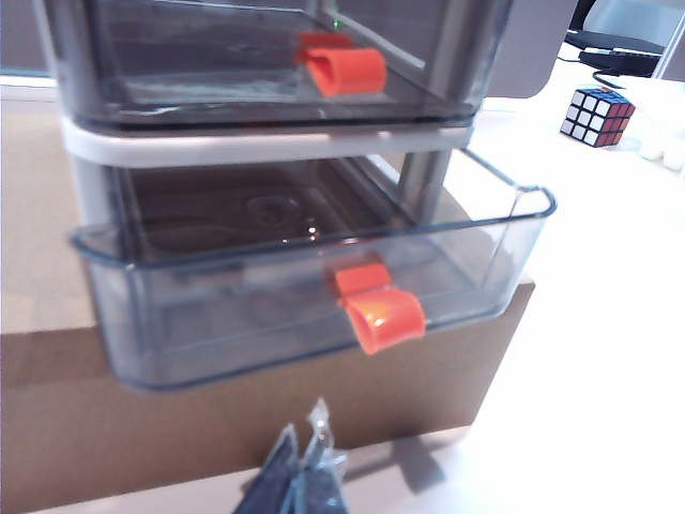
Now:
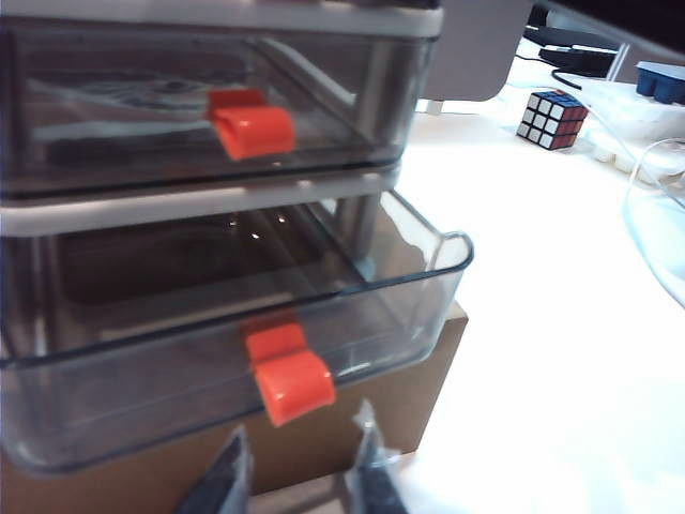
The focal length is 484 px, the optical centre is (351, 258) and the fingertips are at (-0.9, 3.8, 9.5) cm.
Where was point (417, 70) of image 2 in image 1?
[496, 25]
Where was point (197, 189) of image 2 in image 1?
[284, 132]
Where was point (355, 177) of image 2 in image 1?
[431, 131]
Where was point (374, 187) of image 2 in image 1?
[447, 144]
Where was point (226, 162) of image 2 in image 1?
[314, 106]
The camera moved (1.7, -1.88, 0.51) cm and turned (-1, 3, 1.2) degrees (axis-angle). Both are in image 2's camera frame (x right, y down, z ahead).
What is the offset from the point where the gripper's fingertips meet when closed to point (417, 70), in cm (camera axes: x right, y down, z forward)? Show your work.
Same point in image 1: (496, 25)
Lens distortion: small
Corrected for the turn = (496, 25) rotated by (1, -3, -1.2) degrees = (465, 15)
Shift in y = 15 - 70 = -55 px
Pixels from centre = 15 - 258 = -243 px
Depth = (focal length · move down - pixels from centre · move ahead) / shift = (484 · (-1.88) - (-243) · 0.51) / (-55) = (-909.92 - (-123.93)) / (-55) = -785.99 / (-55) = 14.3 cm
Right of the camera = (x - centre x) · depth / focal length = (417 - 351) · 14.3 / 484 = 2.0 cm
Down from the camera = (y - centre y) · depth / focal length = (70 - 258) · 14.3 / 484 = -5.6 cm
Offset = (right, down, depth) - fingertips = (2.0, -5.6, 14.3) - (-0.9, 3.8, 9.5) = (2.9, -9.4, 4.8) cm
Would the fingertips close on that exact spot? no
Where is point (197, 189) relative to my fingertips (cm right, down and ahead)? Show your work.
Same point in image 1: (284, 132)
Lens distortion: small
Corrected for the turn = (284, 132) rotated by (1, -3, -1.2) degrees = (255, 123)
Shift in y = 123 - 189 = -66 px
Pixels from centre = 123 - 258 = -135 px
Depth = (focal length · move down - pixels from centre · move ahead) / shift = (484 · (-1.88) - (-135) · 0.51) / (-66) = (-909.92 - (-68.85)) / (-66) = -841.07 / (-66) = 12.7 cm
Right of the camera = (x - centre x) · depth / focal length = (197 - 351) · 12.7 / 484 = -4.0 cm
Down from the camera = (y - centre y) · depth / focal length = (189 - 258) · 12.7 / 484 = -1.8 cm
Offset = (right, down, depth) - fingertips = (-4.0, -1.8, 12.7) - (-0.9, 3.8, 9.5) = (-3.1, -5.6, 3.2) cm
Would the fingertips close on that exact spot? no
